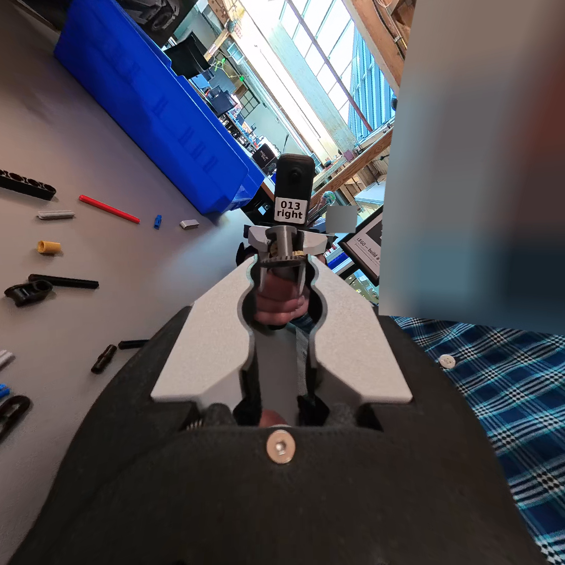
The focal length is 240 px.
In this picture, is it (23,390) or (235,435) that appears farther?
(23,390)

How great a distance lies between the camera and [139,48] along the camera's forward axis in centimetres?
29.1

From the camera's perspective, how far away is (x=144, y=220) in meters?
0.241

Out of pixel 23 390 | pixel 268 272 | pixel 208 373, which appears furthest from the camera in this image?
pixel 268 272

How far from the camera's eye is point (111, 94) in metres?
0.317

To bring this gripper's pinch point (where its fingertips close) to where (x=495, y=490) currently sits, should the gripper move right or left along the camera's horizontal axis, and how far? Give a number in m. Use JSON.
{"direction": "right", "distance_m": 0.041}

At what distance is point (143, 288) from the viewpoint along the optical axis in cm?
18.3

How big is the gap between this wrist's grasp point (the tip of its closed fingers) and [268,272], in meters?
0.102

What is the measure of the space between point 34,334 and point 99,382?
0.037 meters

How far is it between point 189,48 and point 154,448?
2458 millimetres

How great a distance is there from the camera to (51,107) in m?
0.234

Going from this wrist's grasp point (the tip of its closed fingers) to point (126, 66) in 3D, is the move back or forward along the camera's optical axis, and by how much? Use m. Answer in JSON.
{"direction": "forward", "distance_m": 0.149}

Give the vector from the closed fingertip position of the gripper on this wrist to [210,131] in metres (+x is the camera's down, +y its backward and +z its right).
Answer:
(-0.188, -0.168, -0.098)

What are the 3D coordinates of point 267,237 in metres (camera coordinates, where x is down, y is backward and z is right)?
(-0.028, -0.149, -0.009)

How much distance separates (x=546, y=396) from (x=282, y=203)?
286 mm

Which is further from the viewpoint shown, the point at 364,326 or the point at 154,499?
the point at 364,326

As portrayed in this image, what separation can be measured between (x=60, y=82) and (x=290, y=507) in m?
0.446

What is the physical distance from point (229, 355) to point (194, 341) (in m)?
0.014

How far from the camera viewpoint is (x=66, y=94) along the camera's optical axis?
0.271m

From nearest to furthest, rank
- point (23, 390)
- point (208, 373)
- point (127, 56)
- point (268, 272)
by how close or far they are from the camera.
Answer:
point (208, 373) < point (23, 390) < point (268, 272) < point (127, 56)

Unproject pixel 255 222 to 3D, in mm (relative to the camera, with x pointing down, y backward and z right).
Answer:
(-565, -2248, -253)

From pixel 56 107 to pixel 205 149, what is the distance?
0.499 feet

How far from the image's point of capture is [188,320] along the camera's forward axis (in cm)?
8.7

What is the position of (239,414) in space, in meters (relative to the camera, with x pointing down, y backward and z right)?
(0.096, -0.172, -0.031)

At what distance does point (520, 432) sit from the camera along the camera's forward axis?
0.163m

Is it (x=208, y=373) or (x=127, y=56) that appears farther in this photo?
(x=127, y=56)

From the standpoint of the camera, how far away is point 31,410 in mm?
95
